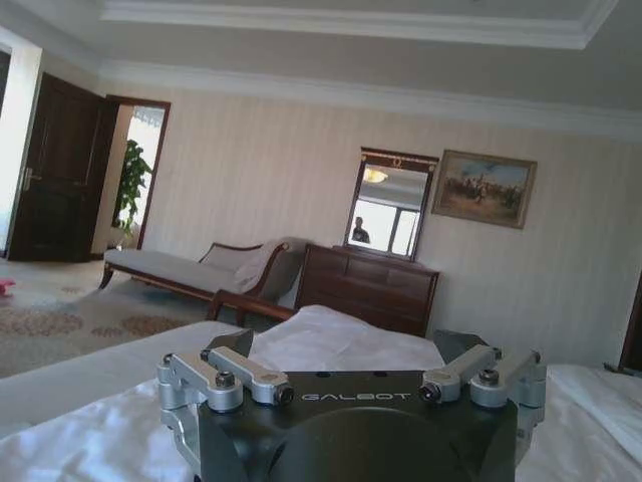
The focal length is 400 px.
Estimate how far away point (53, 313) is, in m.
2.760
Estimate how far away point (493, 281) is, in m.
3.406
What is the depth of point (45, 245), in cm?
423.1
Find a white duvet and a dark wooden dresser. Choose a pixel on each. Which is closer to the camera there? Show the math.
White duvet: pixel (114, 439), depth ≈ 56.6 cm
Dark wooden dresser: pixel (386, 291), depth ≈ 320.2 cm
Compare the depths: 56.6 < 320.2
Closer to the camera: white duvet
